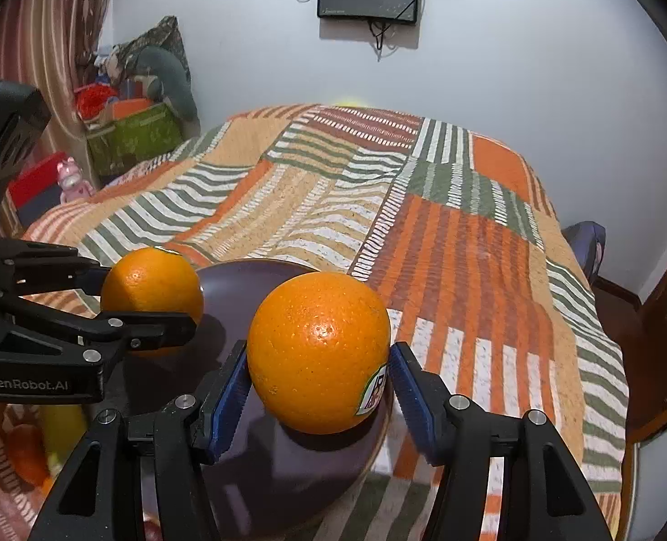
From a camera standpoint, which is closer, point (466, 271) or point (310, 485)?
point (310, 485)

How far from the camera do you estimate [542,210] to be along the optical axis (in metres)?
0.365

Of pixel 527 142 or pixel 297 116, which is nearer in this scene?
pixel 297 116

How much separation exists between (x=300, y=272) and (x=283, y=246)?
0.057m

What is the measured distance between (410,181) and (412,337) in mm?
223

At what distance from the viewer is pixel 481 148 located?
0.440 metres

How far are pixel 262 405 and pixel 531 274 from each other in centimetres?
29.9

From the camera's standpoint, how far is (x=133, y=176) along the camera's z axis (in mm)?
773

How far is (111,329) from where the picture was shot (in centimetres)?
8.3

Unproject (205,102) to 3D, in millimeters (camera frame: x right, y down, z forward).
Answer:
(-679, -925, 1214)

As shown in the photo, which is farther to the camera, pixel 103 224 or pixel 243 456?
pixel 103 224

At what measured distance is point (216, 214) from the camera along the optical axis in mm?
313

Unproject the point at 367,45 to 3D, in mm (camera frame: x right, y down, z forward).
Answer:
(152, -922, 872)

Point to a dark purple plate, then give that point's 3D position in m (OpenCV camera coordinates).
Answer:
(247, 278), at (-0.065, 0.006, 0.205)

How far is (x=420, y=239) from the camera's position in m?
0.275

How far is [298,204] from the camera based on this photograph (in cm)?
33.1

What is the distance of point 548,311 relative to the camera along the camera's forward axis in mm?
206

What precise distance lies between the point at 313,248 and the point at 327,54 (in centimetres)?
114.3
